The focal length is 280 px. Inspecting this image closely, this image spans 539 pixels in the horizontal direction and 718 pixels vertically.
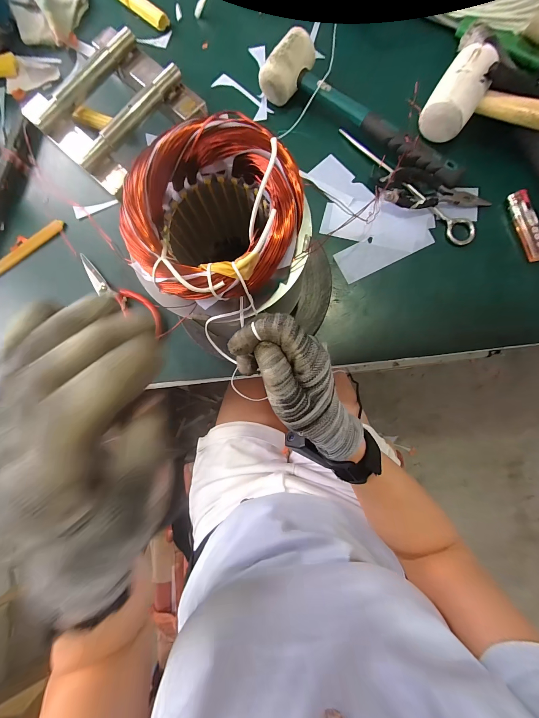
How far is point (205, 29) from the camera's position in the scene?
41.8 centimetres

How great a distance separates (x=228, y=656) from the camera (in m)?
0.194

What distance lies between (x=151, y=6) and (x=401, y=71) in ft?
1.226

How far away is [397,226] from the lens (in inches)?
14.12

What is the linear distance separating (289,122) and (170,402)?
2.938ft

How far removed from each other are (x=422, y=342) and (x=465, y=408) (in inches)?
31.55

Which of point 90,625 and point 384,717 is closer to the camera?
point 384,717

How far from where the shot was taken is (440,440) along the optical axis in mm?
1013

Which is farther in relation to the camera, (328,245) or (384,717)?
(328,245)

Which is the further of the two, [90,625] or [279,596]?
[279,596]

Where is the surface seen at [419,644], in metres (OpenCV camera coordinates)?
(0.102, 0.193, 0.191)

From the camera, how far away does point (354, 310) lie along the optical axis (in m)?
0.358

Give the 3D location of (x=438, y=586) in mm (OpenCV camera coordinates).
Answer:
(156, 210, 261)

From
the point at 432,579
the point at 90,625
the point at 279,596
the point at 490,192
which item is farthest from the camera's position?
the point at 490,192

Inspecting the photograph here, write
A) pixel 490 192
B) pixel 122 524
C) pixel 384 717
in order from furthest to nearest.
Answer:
pixel 490 192 → pixel 384 717 → pixel 122 524

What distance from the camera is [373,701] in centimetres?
16.2

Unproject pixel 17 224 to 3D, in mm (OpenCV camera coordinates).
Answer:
(-366, -195, 411)

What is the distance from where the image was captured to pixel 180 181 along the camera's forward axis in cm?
23.1

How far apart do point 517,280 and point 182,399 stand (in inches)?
37.84

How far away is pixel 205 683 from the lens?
0.182 metres

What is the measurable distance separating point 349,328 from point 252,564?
11.57 inches

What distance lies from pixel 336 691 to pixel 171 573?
512 millimetres

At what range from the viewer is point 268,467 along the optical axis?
0.480 m
